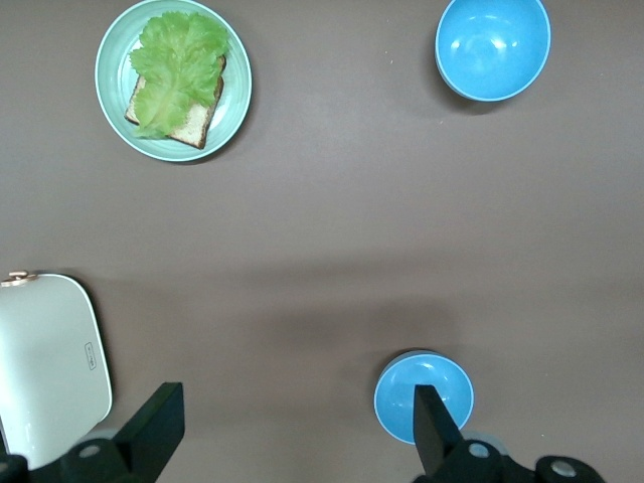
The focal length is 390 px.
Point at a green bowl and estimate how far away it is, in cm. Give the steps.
Position in the image: (115, 75)
Endpoints: (95, 81), (251, 81)
Apparent size = 251 − 95 = 156 px
True size ≈ 19.8 cm
Distance = focal length × true size ÷ apparent size = 390 × 19.8 ÷ 156 = 49.5 cm
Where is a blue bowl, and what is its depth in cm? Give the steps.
Position in the image: (493, 42)
Endpoints: (436, 50), (548, 50)
Apparent size = 548 − 436 = 112 px
True size ≈ 12.9 cm
Distance = focal length × true size ÷ apparent size = 390 × 12.9 ÷ 112 = 44.9 cm
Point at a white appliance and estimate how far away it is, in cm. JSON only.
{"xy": [54, 377], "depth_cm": 45.9}
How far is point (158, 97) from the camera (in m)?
0.478
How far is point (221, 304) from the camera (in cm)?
55.7
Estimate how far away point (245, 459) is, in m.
0.597
